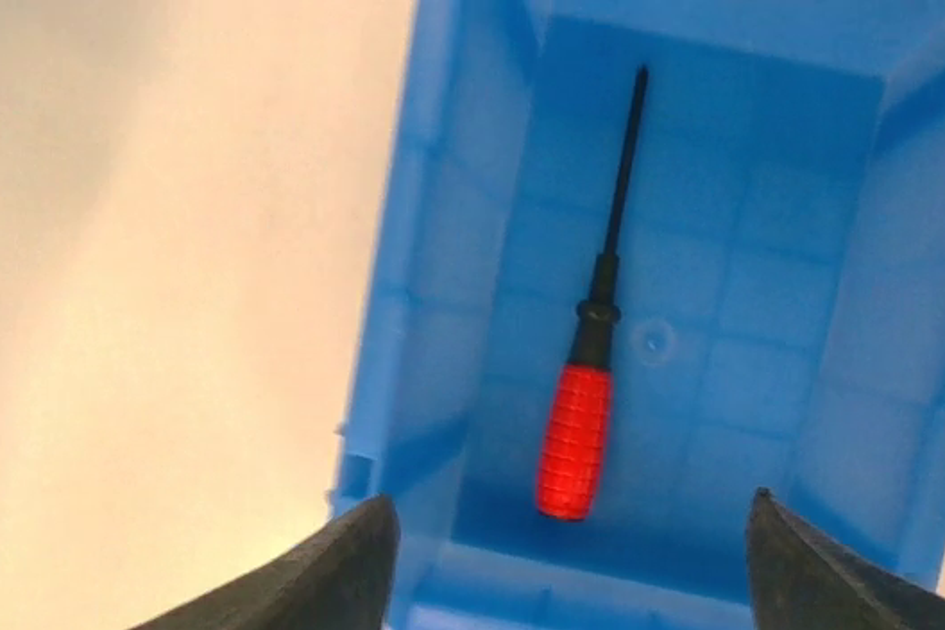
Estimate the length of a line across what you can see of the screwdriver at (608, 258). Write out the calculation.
Physical size ≈ 16.6 cm
Opposite edges: (561, 517), (643, 67)
Size in pixels = sqrt((643 - 561)^2 + (517 - 67)^2) = 457 px
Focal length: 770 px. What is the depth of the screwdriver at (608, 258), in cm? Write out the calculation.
Depth = focal length * physical size / size in pixels = 770 * 16.6 / 457 = 28.0 cm
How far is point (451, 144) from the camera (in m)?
0.199
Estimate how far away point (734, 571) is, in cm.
30.3
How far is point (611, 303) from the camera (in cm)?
28.7
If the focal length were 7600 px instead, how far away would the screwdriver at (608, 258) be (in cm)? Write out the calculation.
Depth = focal length * physical size / size in pixels = 7600 * 16.6 / 457 = 276.1 cm
